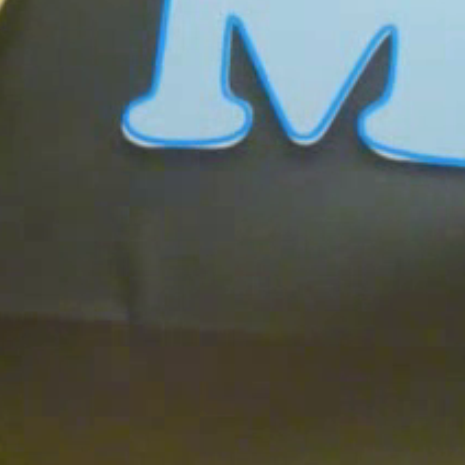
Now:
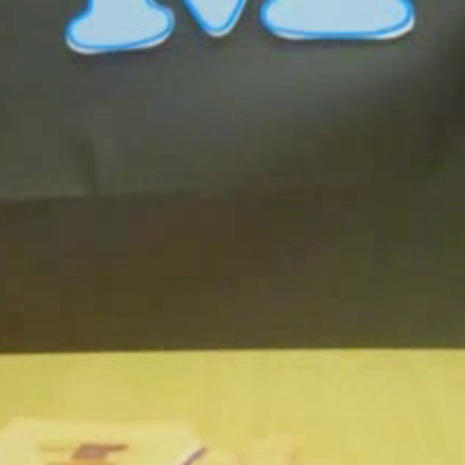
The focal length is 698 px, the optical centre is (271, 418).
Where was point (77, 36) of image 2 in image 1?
[135, 122]
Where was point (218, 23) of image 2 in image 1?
[305, 127]
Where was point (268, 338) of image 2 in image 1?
out of view
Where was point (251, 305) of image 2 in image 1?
out of view
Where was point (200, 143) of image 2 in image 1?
[269, 274]
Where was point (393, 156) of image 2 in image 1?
out of view
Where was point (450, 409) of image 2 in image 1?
out of view
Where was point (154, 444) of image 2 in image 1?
out of view
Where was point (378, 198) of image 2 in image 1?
out of view
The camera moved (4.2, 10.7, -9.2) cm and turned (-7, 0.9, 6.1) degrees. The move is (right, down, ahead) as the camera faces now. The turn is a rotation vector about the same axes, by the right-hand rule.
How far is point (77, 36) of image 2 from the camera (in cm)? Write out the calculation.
In image 1: (135, 122)
Lens distortion: too large to triangulate
Estimated depth ≈ 58.8 cm
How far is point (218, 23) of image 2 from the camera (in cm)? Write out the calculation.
In image 1: (305, 127)
Lens distortion: too large to triangulate
Estimated depth ≈ 58.5 cm
